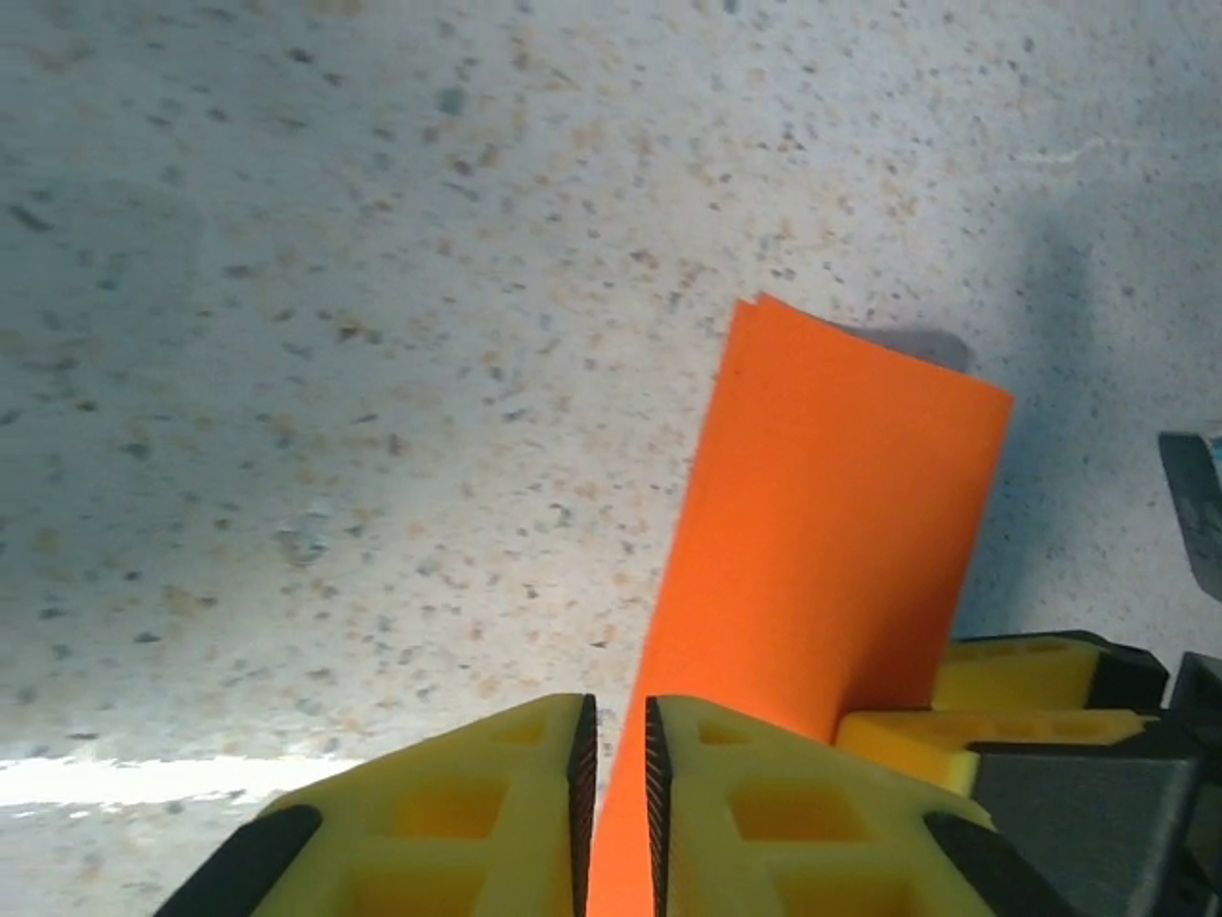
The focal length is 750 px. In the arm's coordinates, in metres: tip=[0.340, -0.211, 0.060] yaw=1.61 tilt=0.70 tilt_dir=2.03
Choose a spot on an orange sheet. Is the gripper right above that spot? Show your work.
Orange sheet: at (846, 457)
Where the gripper would land: (455, 607)
Offset right in the image ≈ 0.098 m
Offset up in the image ≈ 0.016 m
Image right, in the arm's axes = (cos(yaw), sin(yaw)) = (cos(1.61), sin(1.61)) = (-0.039, 0.999)
Image up, in the arm's axes = (-sin(yaw), cos(yaw)) = (-0.999, -0.039)
Move = offset right × image right + offset up × image up = 0.098 × (-0.039, 0.999) + 0.016 × (-0.999, -0.039) = (-0.020, 0.097) m
Target = tip + move = (0.340, -0.211) + (-0.020, 0.097) = (0.320, -0.114) m
Length of the move = √((-0.020)² + 0.097²) = 0.099 m
Lined up (within 0.02 m)? 0.099 ≥ 0.02, so no
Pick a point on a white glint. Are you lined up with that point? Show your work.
White glint: at (35, 782)
Where the gripper would land: (455, 607)
Offset right in the image ≈ -0.060 m
Offset up in the image ≈ -0.011 m
Image right, in the arm's axes = (cos(yaw), sin(yaw)) = (cos(1.61), sin(1.61)) = (-0.039, 0.999)
Image up, in the arm's axes = (-sin(yaw), cos(yaw)) = (-0.999, -0.039)
Move = offset right × image right + offset up × image up = -0.060 × (-0.039, 0.999) + (-0.011) × (-0.999, -0.039) = (0.013, -0.060) m
Target = tip + move = (0.340, -0.211) + (0.013, -0.060) = (0.353, -0.271) m
Length of the move = √(0.013² + (-0.060)²) = 0.061 m
Lined up (within 0.02 m)? 0.061 ≥ 0.02, so no
